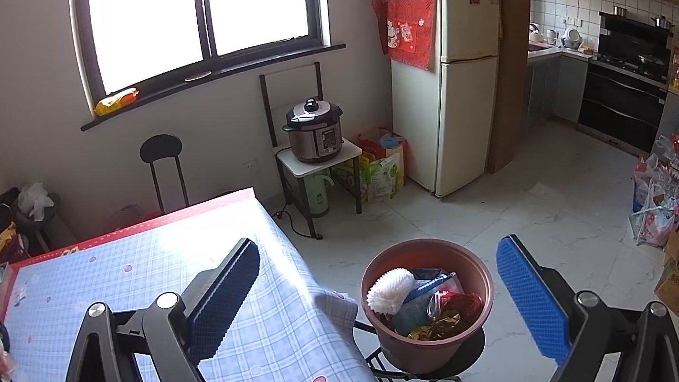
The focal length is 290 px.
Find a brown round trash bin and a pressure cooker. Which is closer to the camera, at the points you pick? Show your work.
Brown round trash bin: pixel (413, 357), depth ≈ 46.8 cm
Pressure cooker: pixel (312, 128), depth ≈ 135.2 cm
Compare the depths: 46.8 < 135.2
Closer to the camera: brown round trash bin
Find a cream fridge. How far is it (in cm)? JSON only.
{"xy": [445, 104], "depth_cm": 151.2}
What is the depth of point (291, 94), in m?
1.621
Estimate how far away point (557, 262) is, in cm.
128.6
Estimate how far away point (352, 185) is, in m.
1.787
